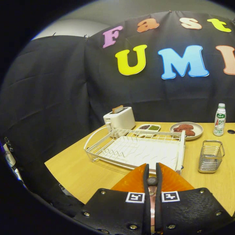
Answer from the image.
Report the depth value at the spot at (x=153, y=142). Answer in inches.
about 19.0 in

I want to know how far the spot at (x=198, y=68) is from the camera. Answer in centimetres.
about 48.2 cm

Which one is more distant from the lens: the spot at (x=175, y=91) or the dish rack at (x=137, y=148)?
the spot at (x=175, y=91)

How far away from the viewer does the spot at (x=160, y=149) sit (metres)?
about 0.411 m

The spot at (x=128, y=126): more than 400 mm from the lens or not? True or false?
true

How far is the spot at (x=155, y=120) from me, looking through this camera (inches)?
about 31.3 in

